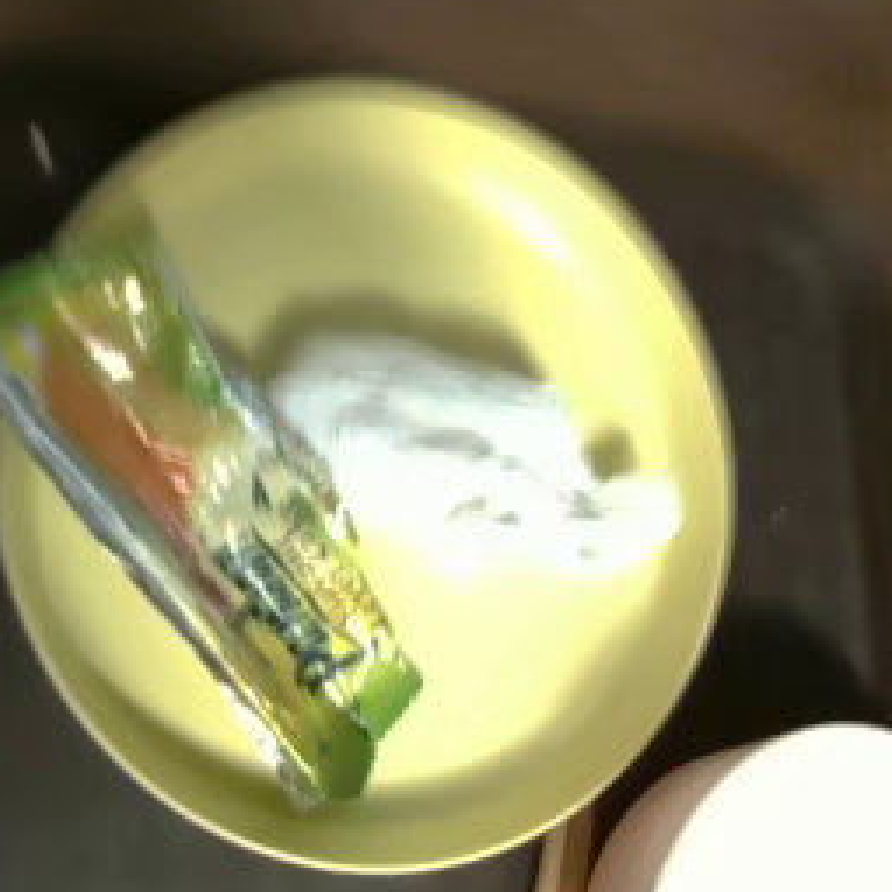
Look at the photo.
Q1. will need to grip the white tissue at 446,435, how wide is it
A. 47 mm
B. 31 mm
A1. A

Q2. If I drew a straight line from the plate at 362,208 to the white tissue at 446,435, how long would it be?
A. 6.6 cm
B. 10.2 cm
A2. A

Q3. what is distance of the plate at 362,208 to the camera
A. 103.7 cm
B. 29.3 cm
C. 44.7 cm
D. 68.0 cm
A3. B

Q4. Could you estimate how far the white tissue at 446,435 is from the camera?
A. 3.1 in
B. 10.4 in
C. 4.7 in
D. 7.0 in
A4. B

